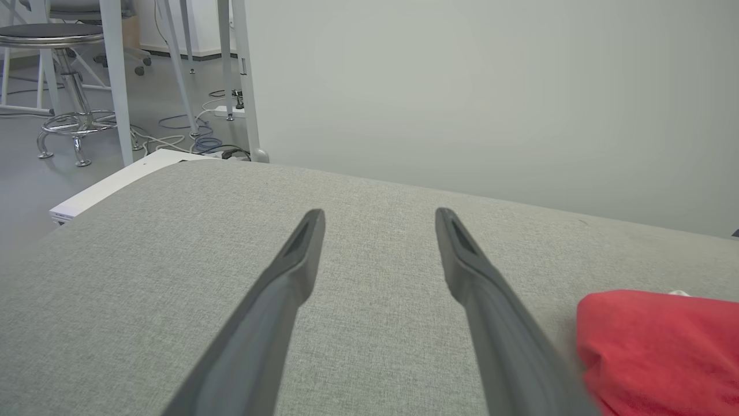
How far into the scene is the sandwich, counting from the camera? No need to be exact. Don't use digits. no sandwich in this image
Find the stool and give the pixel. <63, 69>
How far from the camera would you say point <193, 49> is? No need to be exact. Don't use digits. two hundred sixty centimetres
